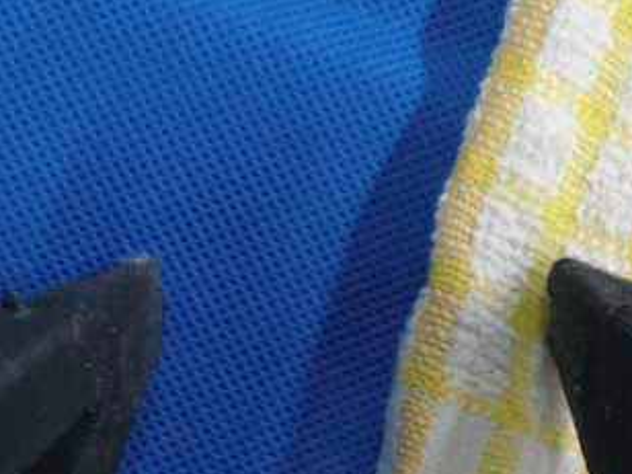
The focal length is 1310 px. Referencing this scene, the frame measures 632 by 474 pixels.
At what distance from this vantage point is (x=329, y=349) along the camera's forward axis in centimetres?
16.4

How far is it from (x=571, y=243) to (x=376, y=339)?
1.07 inches

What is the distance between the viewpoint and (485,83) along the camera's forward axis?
160mm

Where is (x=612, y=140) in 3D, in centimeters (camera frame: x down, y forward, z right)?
(-1.2, 16.0, 3.6)

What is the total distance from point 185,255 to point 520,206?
0.042 meters

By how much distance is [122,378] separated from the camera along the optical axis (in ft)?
0.496

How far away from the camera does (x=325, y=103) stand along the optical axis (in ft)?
0.538

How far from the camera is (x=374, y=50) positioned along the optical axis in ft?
0.541

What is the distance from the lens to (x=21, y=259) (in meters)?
0.160

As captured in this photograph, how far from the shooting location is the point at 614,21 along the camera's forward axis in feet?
0.524

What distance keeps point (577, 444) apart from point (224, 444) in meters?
0.044

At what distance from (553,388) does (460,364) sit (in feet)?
0.040

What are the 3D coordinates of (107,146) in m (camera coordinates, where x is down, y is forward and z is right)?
(-0.011, 0.162, -0.026)

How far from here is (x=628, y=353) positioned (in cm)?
13.1

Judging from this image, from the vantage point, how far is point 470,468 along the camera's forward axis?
154mm

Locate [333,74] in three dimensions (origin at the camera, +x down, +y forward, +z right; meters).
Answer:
(-0.020, 0.164, 0.002)

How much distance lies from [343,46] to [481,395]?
0.047 m

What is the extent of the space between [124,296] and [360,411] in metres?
0.034
